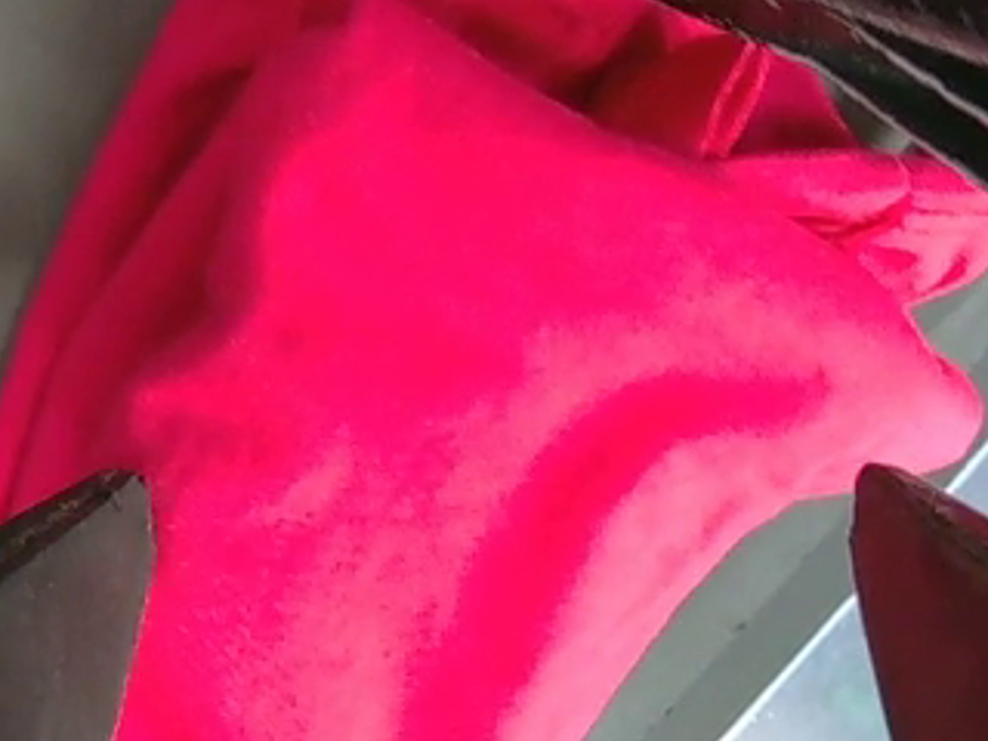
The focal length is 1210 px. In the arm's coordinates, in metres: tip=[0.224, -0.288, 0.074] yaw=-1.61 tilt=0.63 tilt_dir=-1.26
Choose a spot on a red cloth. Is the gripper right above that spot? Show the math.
Red cloth: at (427, 301)
Where the gripper would land: (399, 395)
Gap right in the picture ≈ 0.005 m
Gap up in the picture ≈ 0.013 m
Picture right, in the arm's axes = (cos(yaw), sin(yaw)) = (cos(-1.61), sin(-1.61)) = (-0.039, -0.999)
Picture up, in the arm's axes = (-sin(yaw), cos(yaw)) = (0.999, -0.039)
Move = gap right · picture right + gap up · picture up = 0.005 · (-0.039, -0.999) + 0.013 · (0.999, -0.039) = (0.013, -0.006) m
Goal = tip + move = (0.224, -0.288) + (0.013, -0.006) = (0.237, -0.294) m
Length of the move = √(0.013² + (-0.006)²) = 0.014 m
Lined up (within 0.02 m)? 0.014 < 0.02, so yes
